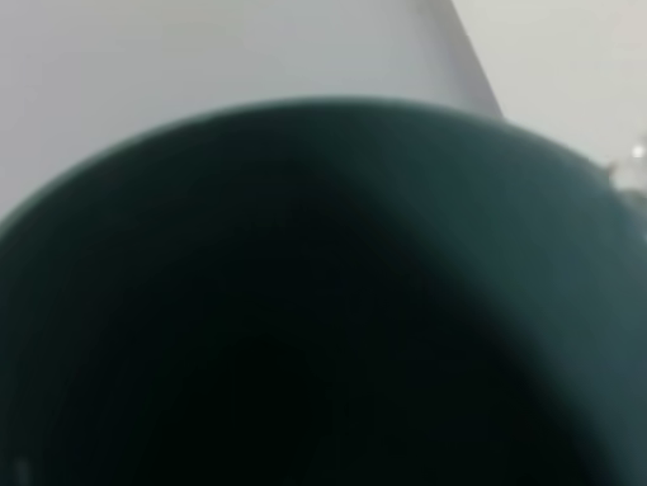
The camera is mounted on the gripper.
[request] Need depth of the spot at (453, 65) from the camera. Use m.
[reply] That's 0.447 metres.
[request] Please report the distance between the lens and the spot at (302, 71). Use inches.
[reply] About 17.3 inches.
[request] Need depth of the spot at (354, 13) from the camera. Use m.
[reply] 0.447 metres, roughly.
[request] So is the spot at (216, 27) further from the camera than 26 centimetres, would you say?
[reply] Yes
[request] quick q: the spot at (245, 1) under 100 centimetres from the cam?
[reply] Yes
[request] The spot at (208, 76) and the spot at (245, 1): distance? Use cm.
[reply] Best guess: 4.7 centimetres.
